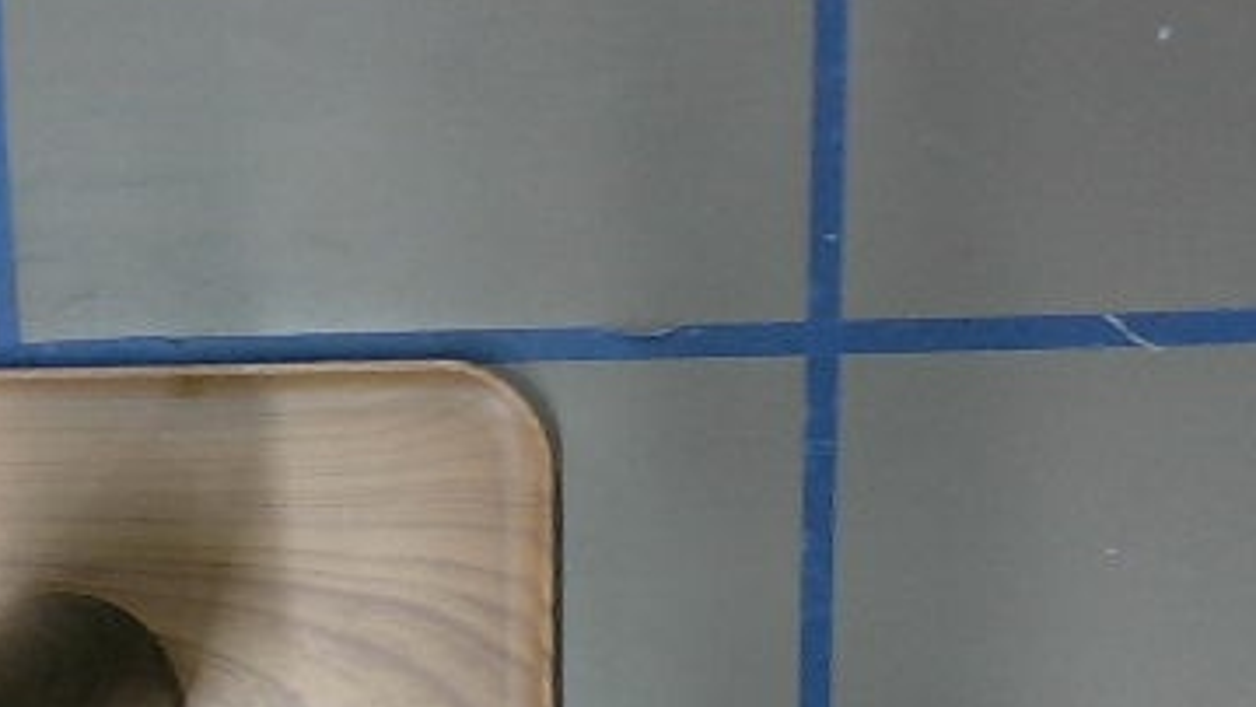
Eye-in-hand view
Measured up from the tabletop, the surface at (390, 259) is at 0 millimeters.
